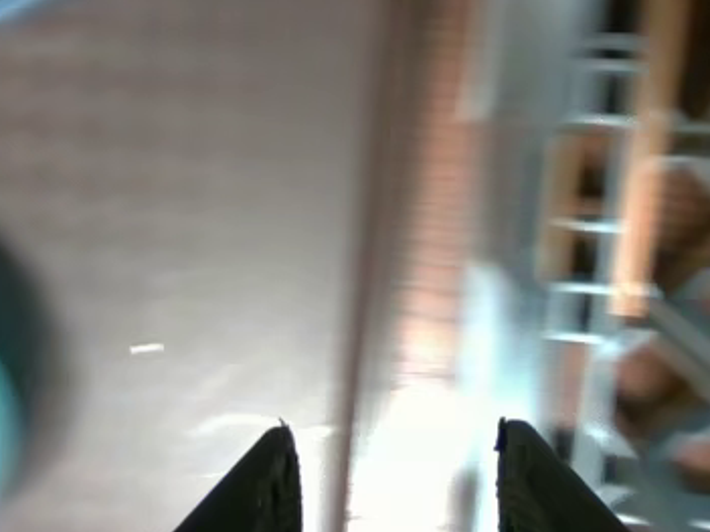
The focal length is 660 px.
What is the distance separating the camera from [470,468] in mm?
228

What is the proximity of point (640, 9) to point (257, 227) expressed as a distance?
138 millimetres

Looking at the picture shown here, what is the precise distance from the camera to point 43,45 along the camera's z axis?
0.22 m

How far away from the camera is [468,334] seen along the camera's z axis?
0.22m

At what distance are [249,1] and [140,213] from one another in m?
0.08

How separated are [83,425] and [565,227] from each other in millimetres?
183

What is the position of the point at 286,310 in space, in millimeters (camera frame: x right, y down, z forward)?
(-23, 15, 226)

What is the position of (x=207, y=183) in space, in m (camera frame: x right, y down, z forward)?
(-0.049, -0.028, 0.221)

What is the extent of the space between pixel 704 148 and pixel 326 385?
0.14m

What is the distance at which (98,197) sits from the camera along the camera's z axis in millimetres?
227

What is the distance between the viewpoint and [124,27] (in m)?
0.21

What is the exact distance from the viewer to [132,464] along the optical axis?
24.5cm

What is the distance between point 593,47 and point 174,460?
0.651 feet

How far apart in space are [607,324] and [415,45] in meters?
0.11

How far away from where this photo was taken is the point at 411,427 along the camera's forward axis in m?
0.23

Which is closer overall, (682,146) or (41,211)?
(682,146)

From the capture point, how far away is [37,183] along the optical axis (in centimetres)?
22.8

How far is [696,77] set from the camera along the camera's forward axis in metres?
0.20

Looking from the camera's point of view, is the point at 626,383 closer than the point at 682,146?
No

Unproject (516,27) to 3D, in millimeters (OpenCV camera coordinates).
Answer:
(50, -74, 198)
